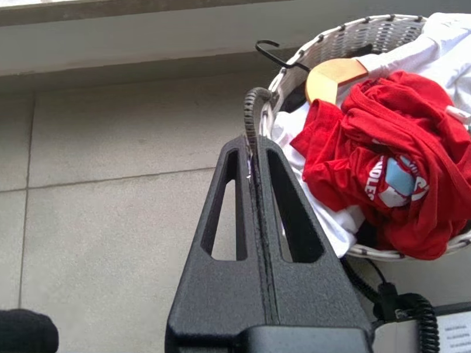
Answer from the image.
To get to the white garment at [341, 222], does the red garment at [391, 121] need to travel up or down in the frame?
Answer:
down
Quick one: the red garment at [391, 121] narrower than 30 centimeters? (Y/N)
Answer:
Y.
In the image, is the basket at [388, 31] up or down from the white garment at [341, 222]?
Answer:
up
